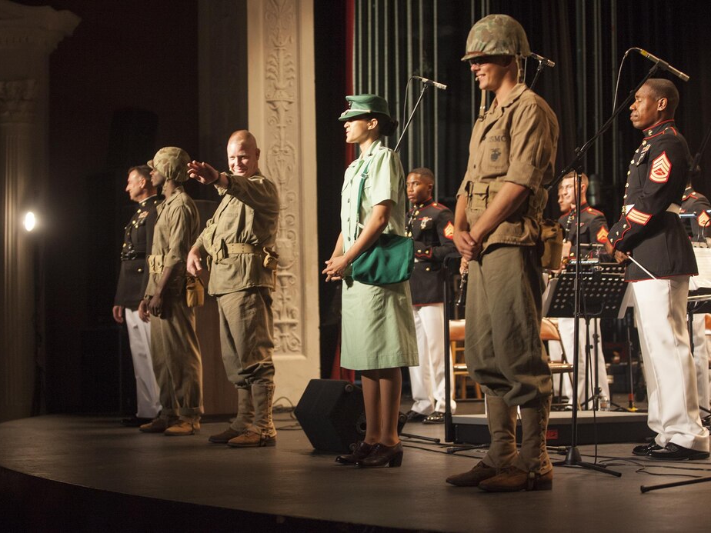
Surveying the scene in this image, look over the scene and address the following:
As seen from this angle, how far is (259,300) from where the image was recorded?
5240 millimetres

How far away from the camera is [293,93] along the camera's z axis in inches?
304

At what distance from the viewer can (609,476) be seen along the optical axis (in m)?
3.93

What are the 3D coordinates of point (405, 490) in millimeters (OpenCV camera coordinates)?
(185, 835, 3623)

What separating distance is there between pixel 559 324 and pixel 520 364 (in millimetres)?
4103

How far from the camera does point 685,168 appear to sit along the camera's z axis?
4550 millimetres

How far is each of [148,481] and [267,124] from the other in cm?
420

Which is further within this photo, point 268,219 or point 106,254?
point 106,254

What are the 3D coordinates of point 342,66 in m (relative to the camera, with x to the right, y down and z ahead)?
(-0.12, -1.78, 8.66)

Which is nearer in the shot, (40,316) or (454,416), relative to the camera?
(454,416)

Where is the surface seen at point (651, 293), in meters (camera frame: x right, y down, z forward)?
(1.39, 0.13, 4.55)

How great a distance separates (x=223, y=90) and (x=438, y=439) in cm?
448

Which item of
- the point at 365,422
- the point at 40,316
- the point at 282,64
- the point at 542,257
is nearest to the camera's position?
the point at 542,257

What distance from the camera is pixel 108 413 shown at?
813 cm

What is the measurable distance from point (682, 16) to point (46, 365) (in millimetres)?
7160

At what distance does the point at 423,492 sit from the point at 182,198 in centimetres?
313

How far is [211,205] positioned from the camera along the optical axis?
7.54m

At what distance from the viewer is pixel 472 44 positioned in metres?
3.67

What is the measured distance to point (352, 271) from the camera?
169 inches

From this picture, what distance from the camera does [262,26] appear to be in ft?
25.5

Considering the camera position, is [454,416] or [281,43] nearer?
[454,416]

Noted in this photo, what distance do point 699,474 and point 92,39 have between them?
808 cm

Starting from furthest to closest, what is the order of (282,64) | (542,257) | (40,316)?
(40,316) > (282,64) > (542,257)
